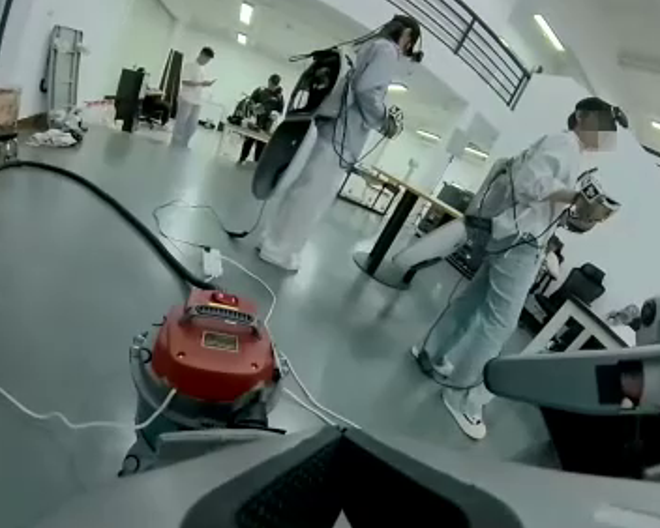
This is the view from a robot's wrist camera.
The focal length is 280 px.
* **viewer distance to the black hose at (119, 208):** 56.8 in.
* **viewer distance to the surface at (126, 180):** 71.6 in.
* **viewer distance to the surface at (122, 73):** 131.5 in.
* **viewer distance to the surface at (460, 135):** 155.3 in.
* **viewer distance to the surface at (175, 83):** 223.8 in.
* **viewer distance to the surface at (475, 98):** 160.3 in.
